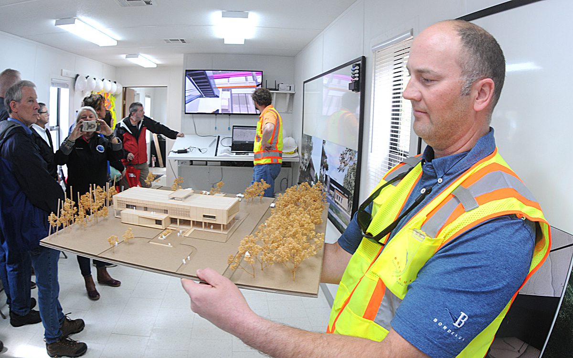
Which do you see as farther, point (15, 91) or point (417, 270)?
point (15, 91)

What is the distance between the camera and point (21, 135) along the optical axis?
7.82 ft

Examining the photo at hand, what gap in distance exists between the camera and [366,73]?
117 inches

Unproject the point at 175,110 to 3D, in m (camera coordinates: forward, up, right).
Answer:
(9.36, 1.59, -2.58)

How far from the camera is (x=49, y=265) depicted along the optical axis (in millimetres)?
2443

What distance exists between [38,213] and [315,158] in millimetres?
2966

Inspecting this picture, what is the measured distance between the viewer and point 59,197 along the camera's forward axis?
8.22 feet

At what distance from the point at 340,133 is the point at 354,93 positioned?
0.51 meters

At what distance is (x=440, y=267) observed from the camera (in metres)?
0.82

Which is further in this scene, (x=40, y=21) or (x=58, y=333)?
(x=40, y=21)

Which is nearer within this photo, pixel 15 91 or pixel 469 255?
pixel 469 255

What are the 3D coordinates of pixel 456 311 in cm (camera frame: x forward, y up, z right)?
(78, -26, 33)

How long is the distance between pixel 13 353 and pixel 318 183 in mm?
2259

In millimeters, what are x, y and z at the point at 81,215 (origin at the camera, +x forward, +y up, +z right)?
(1663, -152, -846)

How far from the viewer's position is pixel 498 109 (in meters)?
1.42

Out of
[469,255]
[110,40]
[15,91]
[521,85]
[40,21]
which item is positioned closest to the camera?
[469,255]

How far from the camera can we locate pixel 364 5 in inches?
121

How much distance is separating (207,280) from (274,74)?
6.44 metres

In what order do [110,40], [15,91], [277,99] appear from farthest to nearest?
1. [277,99]
2. [110,40]
3. [15,91]

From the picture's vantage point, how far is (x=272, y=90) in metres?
6.93

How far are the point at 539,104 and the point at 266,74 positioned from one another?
6.27 metres

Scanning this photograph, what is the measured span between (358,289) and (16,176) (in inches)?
89.1

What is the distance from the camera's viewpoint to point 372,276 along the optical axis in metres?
1.01
